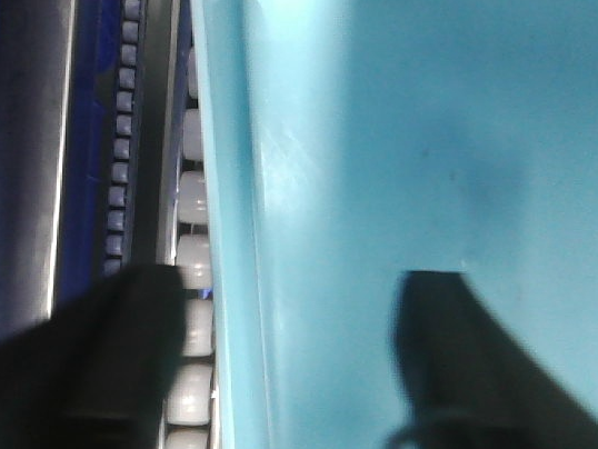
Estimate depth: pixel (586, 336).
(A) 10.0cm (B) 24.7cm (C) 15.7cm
(B)
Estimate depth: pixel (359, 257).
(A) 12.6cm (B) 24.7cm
(B)
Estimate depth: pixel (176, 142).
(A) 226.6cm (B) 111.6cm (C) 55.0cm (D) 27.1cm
(D)
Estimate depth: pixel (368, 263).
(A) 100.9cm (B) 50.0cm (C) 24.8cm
(C)
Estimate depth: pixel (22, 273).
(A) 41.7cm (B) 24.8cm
(B)
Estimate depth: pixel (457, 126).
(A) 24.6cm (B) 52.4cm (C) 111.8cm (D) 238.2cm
(A)
